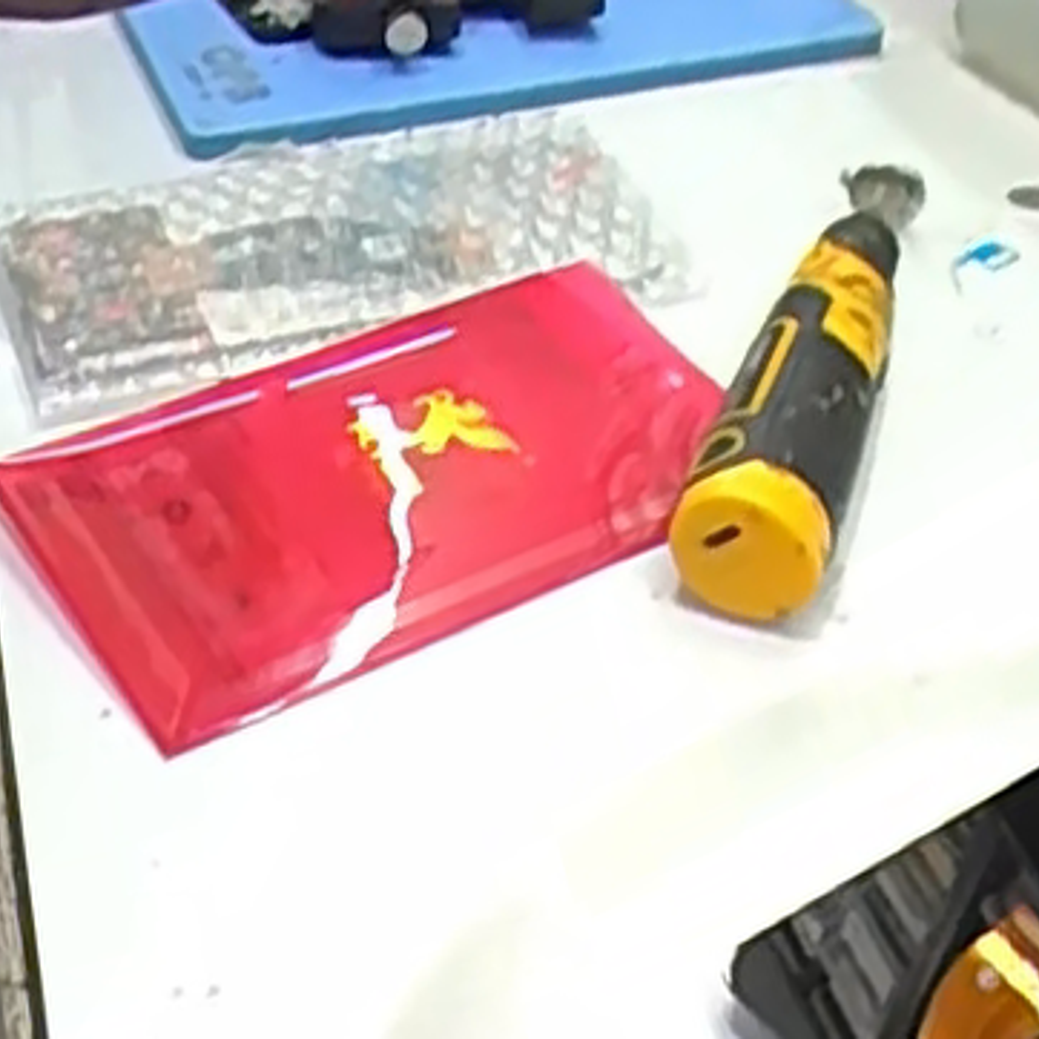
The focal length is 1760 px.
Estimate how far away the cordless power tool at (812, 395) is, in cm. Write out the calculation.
Edges: (904, 168), (723, 619)
Real size across the view ~ 11.0 cm
Apparent size = sqrt((904 - 723)**2 + (619 - 168)**2) = 486 px
Distance = focal length * real size / apparent size = 1760 * 11.0 / 486 = 39.8 cm
